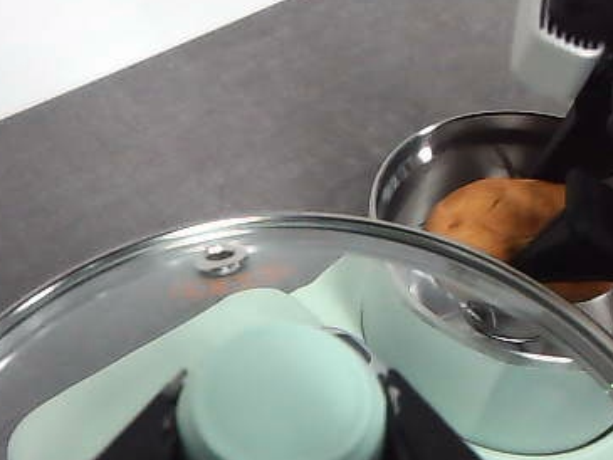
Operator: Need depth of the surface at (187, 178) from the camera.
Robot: 0.584 meters
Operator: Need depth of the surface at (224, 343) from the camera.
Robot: 0.111 meters
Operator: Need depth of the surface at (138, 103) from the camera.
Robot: 0.646 meters
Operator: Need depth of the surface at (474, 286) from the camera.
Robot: 0.178 meters
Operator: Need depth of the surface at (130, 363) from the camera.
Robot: 0.175 meters
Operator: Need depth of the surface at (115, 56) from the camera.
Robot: 0.671 meters
